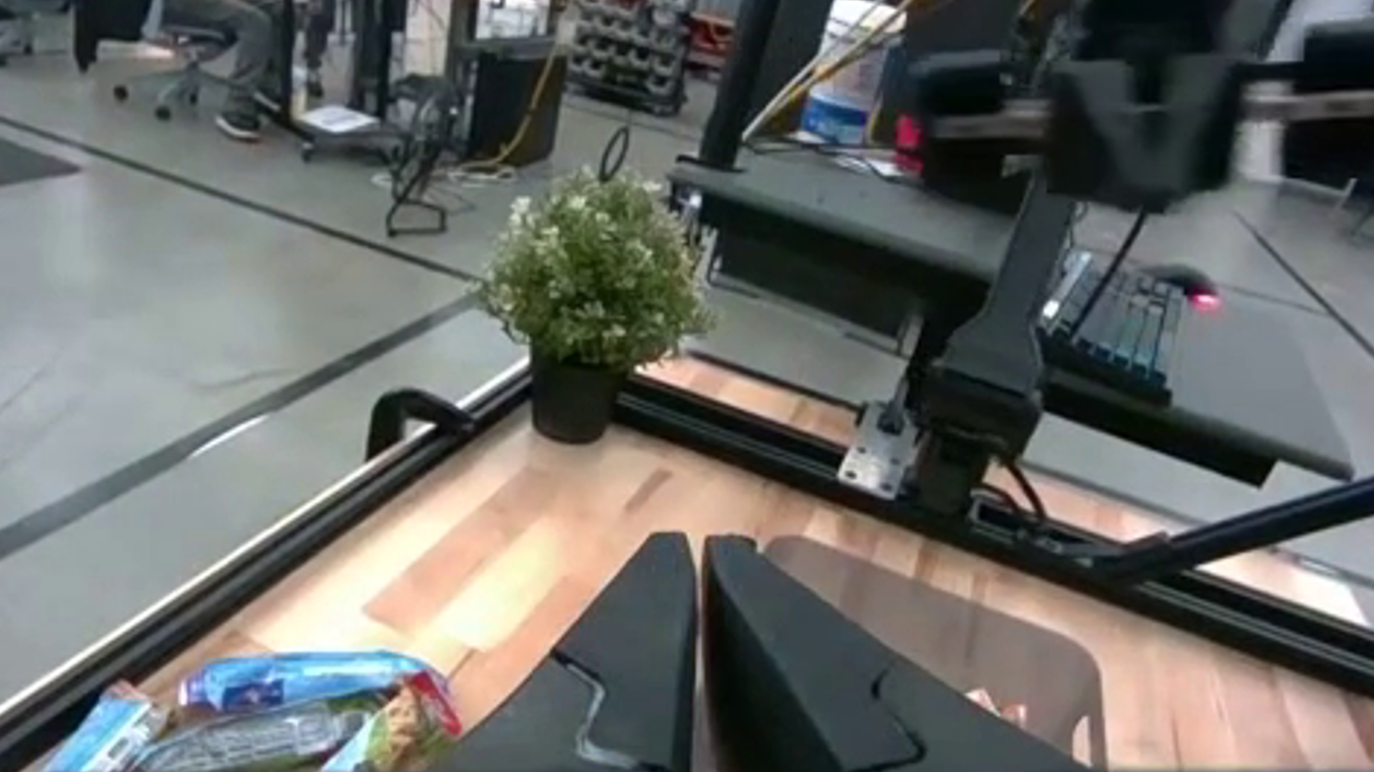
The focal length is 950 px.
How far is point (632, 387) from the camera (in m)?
0.814
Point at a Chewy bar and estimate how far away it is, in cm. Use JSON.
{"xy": [247, 682], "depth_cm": 46.7}
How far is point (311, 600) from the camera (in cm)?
54.6
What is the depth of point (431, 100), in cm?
375.5
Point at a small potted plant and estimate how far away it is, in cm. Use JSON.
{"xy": [591, 296], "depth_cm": 68.3}
